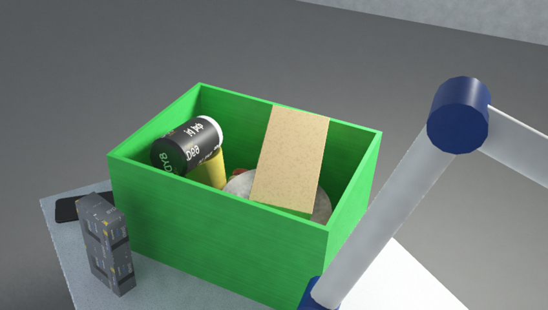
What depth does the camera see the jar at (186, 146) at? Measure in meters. 0.897 m
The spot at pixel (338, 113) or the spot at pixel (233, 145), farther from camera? The spot at pixel (338, 113)
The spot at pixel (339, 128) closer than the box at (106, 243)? No
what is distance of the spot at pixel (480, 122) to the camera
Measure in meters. 0.457 m
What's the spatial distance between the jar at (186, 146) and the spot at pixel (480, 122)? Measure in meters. 0.554 m
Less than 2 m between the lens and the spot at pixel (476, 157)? No
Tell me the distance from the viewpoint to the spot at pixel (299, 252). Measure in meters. 0.799 m
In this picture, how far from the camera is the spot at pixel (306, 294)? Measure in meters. 0.706 m
